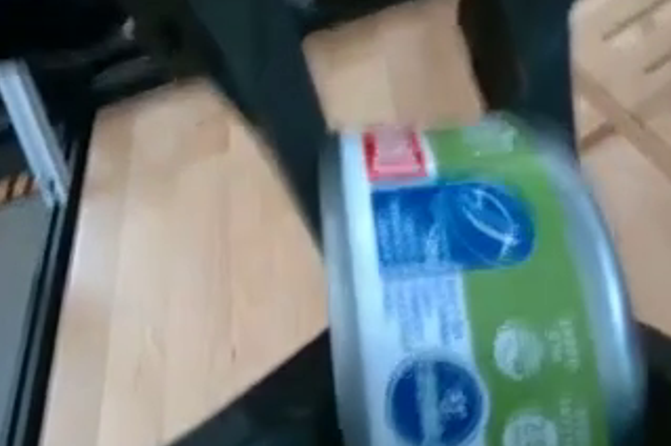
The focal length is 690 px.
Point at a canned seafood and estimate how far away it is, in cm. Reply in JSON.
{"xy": [489, 373], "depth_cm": 7.5}
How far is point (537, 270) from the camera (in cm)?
7.9
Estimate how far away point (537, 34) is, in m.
0.126
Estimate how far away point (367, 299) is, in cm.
7.9
